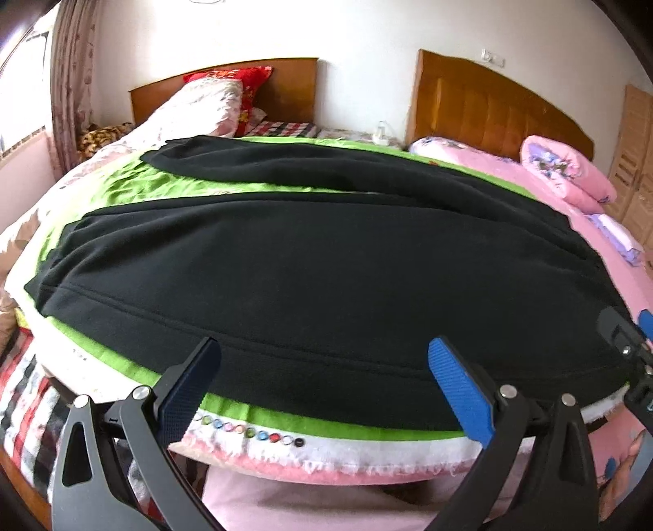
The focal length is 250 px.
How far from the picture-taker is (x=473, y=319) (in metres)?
0.168

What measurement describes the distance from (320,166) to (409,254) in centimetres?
17.9

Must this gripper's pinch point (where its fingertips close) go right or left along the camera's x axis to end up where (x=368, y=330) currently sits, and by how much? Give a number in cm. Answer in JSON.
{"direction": "right", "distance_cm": 2.8}

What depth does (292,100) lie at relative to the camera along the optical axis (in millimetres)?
1340

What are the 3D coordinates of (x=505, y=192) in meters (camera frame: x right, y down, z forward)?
(0.329, -0.141, 0.361)

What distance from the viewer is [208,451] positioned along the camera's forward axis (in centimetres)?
10.0

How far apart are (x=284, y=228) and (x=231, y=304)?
0.312 feet

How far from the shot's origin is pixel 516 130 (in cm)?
113.5

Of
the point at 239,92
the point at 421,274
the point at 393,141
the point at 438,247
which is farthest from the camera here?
the point at 393,141

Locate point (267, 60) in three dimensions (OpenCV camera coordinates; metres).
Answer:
(-0.366, -1.315, 1.144)

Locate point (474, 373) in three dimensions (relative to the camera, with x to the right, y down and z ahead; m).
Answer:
(0.054, 0.038, 0.074)

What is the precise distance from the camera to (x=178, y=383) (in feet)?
0.233

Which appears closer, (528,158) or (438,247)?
(438,247)

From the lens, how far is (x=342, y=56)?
1149 mm

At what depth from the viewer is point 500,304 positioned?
179mm

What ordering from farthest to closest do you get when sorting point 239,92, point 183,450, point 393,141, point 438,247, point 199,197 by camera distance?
point 393,141 → point 239,92 → point 199,197 → point 438,247 → point 183,450

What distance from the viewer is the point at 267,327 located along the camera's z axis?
0.156 meters

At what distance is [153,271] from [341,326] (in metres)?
0.165

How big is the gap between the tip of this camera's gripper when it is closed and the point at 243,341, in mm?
54

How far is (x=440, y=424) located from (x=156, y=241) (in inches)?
10.96

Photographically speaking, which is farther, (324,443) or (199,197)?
(199,197)

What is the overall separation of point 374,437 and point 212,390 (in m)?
0.097

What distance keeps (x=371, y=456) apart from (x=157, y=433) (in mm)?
107

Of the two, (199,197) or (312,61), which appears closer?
(199,197)

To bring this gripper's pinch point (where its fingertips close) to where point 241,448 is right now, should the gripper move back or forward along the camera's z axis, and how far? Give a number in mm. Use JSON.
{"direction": "back", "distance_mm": 25}

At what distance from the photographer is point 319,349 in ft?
0.483

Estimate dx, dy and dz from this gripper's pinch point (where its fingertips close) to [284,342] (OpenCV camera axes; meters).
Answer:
(-0.025, 0.010, 0.019)
